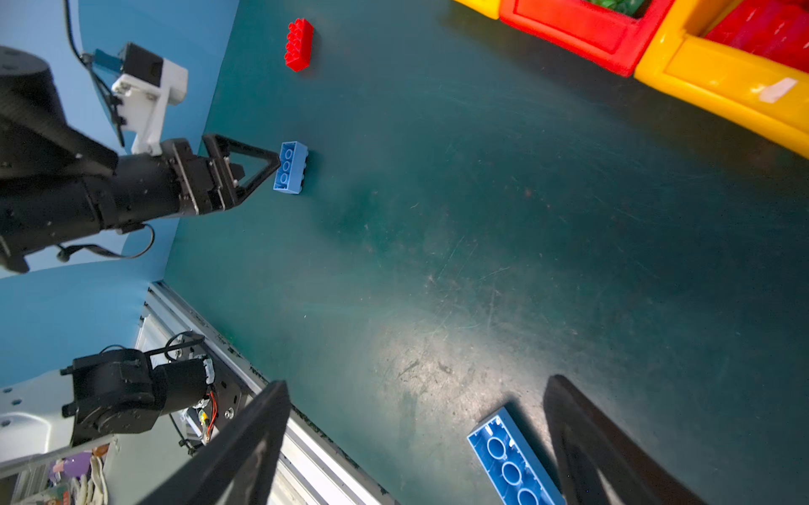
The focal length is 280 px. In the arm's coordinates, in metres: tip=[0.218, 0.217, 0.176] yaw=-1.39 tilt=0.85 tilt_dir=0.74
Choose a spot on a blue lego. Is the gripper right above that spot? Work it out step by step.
Blue lego: at (521, 479)
Spot straight below the gripper: (505, 342)
Gap right in the image ≈ 0.008 m
Gap up in the image ≈ -0.083 m
Image right, in the arm's axes = (cos(yaw), sin(yaw)) = (cos(-1.39), sin(-1.39)) = (0.180, -0.984)
Image up, in the arm's axes = (-sin(yaw), cos(yaw)) = (0.984, 0.180)
Move = gap right × image right + gap up × image up = 0.008 × (0.180, -0.984) + (-0.083) × (0.984, 0.180) = (-0.080, -0.023) m
Target = tip + move = (0.218, 0.217) + (-0.080, -0.023) = (0.138, 0.194) m
Distance to move = √((-0.080)² + (-0.023)²) = 0.083 m
Lined up (within 0.02 m)? 0.083 ≥ 0.02, so no
